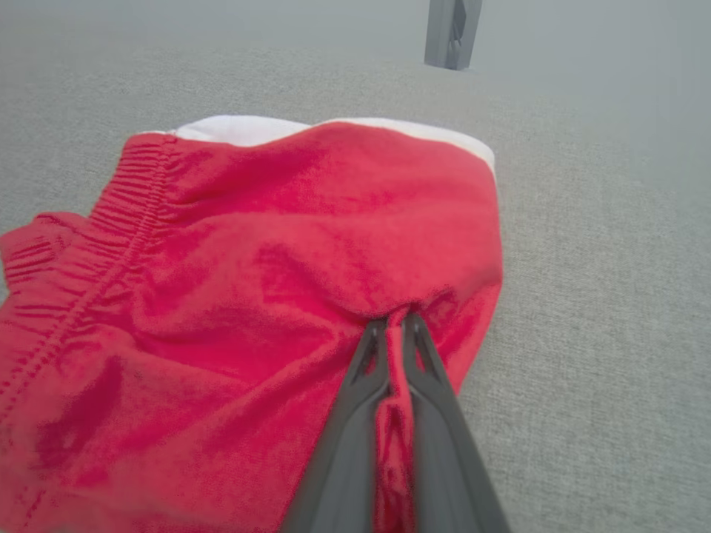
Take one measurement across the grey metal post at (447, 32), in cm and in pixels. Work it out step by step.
True size ≈ 6.9 cm
Edge pixels: (427, 31), (474, 35)
Size in pixels = sqrt((474 - 427)^2 + (35 - 31)^2) = 47 px
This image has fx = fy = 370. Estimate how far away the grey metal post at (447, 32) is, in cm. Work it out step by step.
Distance from the camera = focal length * true size / size in pixels = 370 * 6.9 / 47 = 54.3 cm
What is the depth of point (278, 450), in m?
0.112
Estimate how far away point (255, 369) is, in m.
0.126
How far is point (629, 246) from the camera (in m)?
0.180
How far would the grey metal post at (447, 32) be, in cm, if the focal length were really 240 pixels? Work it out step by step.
Distance from the camera = focal length * true size / size in pixels = 240 * 6.9 / 47 = 35.2 cm
